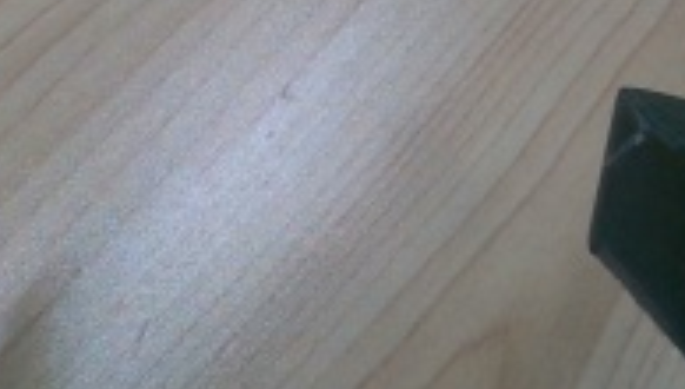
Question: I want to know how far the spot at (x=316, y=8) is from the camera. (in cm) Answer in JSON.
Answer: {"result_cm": 15.1}

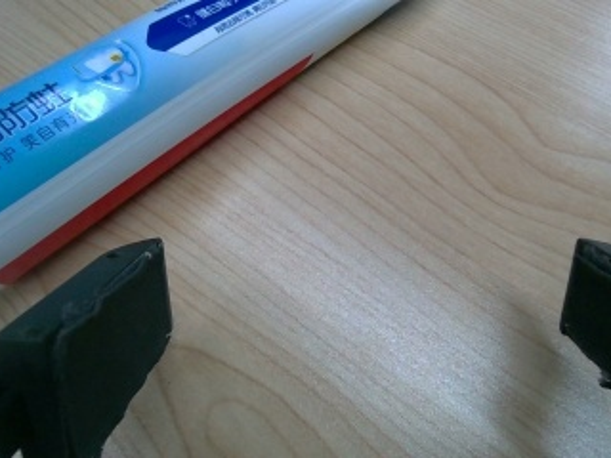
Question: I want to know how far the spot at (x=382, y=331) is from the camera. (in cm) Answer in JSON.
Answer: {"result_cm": 10.6}

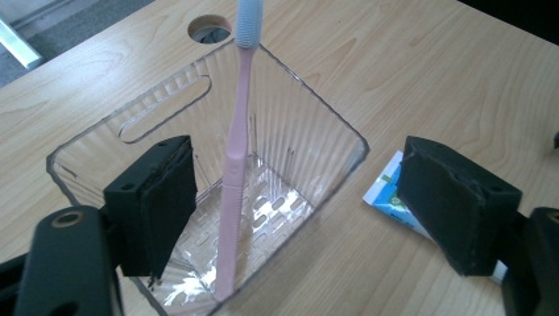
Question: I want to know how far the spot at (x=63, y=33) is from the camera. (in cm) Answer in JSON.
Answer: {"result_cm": 112.9}

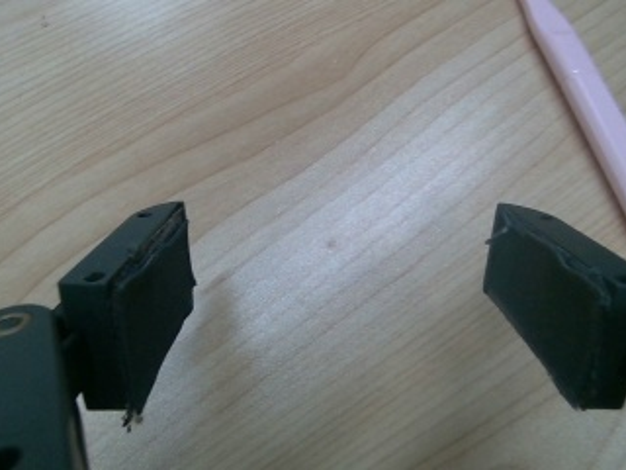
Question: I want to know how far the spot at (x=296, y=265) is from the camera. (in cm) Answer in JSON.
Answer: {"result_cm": 12.4}

